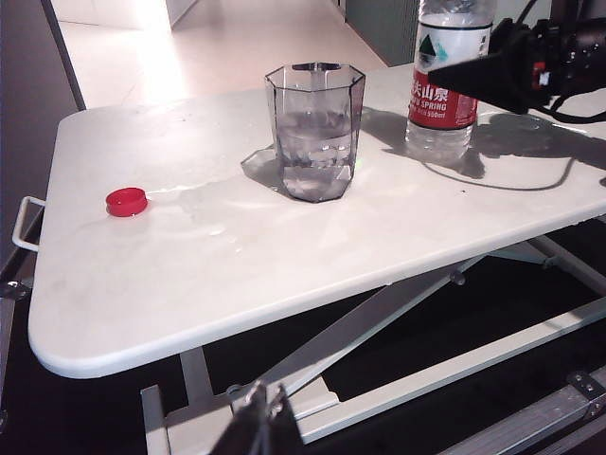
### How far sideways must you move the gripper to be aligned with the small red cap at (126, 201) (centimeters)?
15.6 left

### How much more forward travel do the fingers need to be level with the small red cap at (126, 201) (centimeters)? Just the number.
27.7

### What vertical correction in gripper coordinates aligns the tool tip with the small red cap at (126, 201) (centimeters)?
8.4 down

